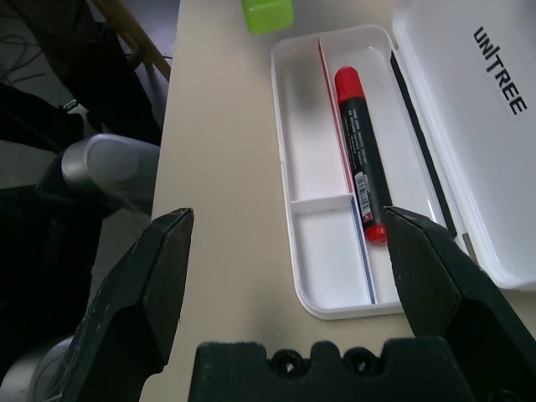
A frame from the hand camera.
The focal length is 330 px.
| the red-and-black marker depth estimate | 18 centimeters |
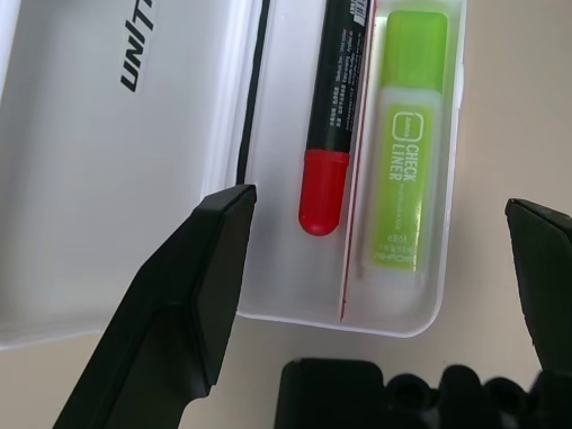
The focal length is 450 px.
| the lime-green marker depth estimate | 18 centimeters |
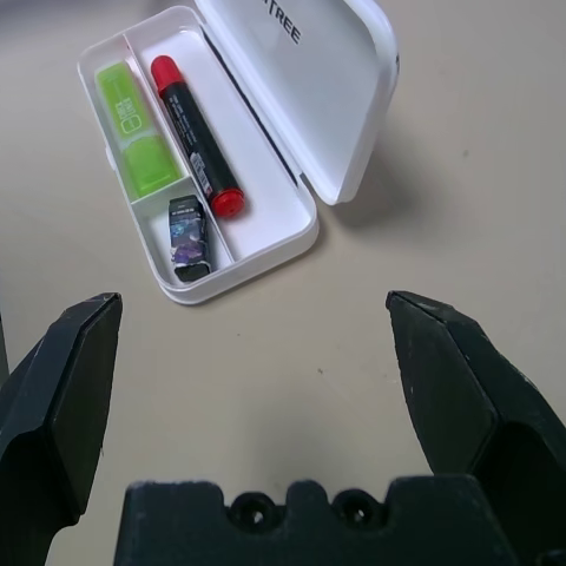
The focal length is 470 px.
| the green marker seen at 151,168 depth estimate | 25 centimeters |
